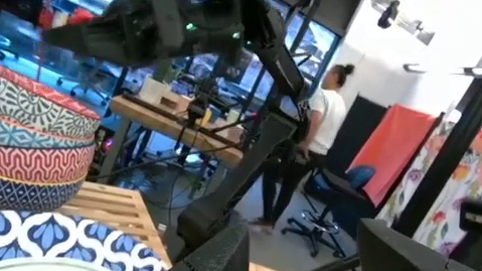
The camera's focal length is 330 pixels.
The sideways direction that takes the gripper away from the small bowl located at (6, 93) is right.
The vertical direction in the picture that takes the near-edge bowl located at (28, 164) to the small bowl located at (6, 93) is up.
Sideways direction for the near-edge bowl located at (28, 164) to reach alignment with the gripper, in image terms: right.
